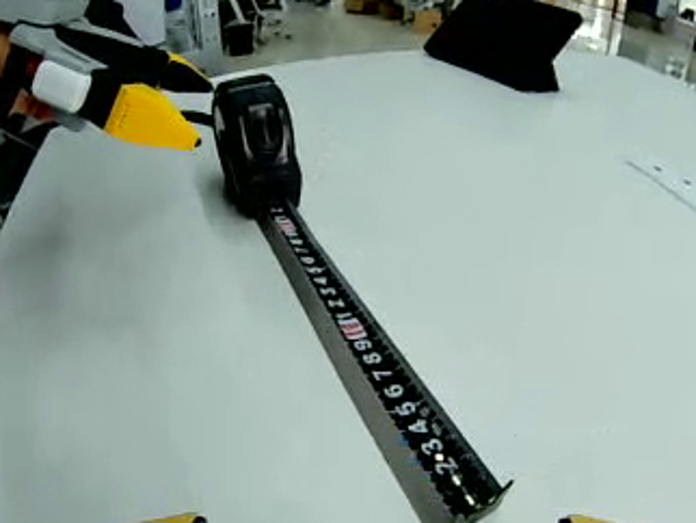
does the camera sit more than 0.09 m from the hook Yes.
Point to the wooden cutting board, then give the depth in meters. I can't tell, because I don't see any wooden cutting board.
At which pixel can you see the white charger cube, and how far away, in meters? No white charger cube in view, so I can't say.
